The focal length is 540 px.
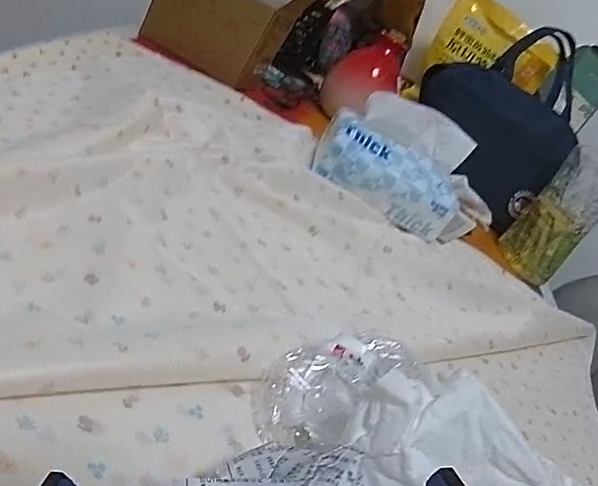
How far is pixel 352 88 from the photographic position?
0.684 metres

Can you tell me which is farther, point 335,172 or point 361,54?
point 361,54

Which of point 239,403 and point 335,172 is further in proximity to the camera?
point 335,172

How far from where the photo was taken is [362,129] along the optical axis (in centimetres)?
50.6

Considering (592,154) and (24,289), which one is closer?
(24,289)

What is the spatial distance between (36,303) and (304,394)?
139 millimetres

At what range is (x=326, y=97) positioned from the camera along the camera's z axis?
28.11 inches

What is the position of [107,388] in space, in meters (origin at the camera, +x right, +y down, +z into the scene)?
(-0.081, 0.060, 0.211)

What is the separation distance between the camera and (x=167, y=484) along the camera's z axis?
193mm

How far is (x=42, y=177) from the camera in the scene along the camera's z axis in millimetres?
278

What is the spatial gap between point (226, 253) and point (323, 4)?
61.5 centimetres

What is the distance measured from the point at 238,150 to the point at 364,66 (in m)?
0.307

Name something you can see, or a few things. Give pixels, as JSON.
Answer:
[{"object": "crushed clear plastic bottle", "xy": [329, 389]}]

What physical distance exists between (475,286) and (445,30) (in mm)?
502

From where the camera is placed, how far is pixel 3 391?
180mm

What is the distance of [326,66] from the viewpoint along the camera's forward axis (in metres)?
0.877

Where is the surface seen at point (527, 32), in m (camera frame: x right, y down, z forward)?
(0.358, -0.342, 0.750)

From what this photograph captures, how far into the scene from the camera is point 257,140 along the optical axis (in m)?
0.495
